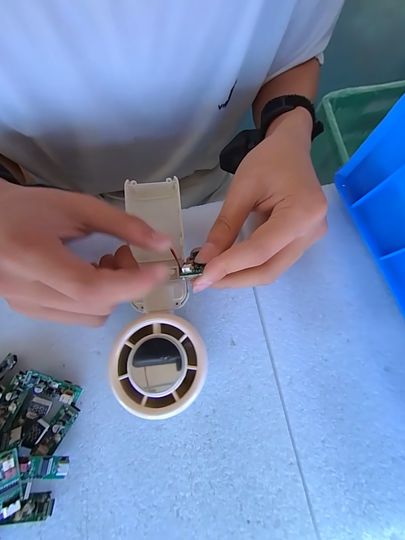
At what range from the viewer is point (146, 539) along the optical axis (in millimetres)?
155

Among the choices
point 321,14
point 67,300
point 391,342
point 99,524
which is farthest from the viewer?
point 321,14

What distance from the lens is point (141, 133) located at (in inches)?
9.22

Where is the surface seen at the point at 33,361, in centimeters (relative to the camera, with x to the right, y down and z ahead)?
(-12.9, 7.0, 17.9)

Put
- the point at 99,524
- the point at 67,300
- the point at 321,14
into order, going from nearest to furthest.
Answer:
the point at 67,300 → the point at 99,524 → the point at 321,14

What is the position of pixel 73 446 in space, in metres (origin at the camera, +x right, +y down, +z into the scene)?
(-0.092, 0.126, 0.168)

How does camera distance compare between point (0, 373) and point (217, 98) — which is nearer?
point (0, 373)

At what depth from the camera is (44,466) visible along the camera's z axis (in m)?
0.156

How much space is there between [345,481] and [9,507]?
0.219m

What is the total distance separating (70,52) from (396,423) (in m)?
0.346

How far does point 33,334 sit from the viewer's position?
18.5 cm

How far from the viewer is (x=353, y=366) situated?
0.180m

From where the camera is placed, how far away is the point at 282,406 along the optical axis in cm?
17.2

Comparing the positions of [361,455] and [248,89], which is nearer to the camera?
[361,455]

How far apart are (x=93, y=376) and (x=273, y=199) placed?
184 millimetres

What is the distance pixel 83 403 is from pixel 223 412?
0.339 ft

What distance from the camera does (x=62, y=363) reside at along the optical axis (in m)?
0.180

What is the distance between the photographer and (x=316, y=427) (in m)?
0.171

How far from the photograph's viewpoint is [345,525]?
156 mm

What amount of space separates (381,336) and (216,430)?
5.79 inches

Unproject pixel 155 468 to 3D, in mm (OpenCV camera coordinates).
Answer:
(-32, 139, 164)

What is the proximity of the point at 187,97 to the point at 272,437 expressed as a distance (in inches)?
11.41
